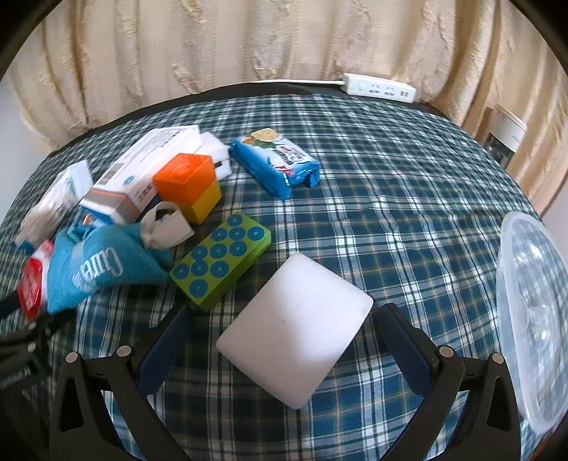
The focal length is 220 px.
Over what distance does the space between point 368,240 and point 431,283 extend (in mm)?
55

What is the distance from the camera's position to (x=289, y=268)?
100mm

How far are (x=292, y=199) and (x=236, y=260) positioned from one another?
7.1 centimetres

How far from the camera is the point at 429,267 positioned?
129mm

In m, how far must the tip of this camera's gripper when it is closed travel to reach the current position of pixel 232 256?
0.042

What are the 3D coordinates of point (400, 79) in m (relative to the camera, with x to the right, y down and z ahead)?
(0.269, -0.374, 0.352)

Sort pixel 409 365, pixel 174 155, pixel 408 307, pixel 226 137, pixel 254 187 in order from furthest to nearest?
pixel 226 137, pixel 254 187, pixel 174 155, pixel 408 307, pixel 409 365

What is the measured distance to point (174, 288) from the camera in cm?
12.1

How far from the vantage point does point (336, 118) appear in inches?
10.54

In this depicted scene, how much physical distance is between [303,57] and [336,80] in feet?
0.293

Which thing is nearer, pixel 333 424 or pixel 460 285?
pixel 333 424

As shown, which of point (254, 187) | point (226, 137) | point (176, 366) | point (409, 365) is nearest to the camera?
point (409, 365)

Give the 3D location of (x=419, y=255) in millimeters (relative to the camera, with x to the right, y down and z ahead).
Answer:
(96, 11, 135)

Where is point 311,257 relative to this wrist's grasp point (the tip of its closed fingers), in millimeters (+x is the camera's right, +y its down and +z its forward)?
(15, -26, 6)

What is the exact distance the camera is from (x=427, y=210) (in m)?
0.163

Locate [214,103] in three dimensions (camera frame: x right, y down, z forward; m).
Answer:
(-0.126, -0.246, 0.321)

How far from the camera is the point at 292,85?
0.360m

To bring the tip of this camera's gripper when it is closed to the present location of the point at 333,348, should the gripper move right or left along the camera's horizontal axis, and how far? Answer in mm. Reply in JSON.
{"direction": "right", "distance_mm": 19}

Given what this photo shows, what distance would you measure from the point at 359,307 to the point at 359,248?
60 millimetres

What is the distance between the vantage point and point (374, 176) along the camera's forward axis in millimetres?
186

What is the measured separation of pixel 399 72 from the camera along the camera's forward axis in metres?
0.337

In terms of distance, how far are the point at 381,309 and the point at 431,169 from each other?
0.645ft

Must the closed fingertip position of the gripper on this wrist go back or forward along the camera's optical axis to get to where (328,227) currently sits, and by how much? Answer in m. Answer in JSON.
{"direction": "forward", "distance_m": 0.020}

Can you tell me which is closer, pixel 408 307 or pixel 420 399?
pixel 420 399

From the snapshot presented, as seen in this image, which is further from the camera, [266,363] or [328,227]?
[328,227]

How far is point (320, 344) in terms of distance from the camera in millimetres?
79

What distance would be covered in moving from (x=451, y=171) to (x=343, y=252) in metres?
0.207
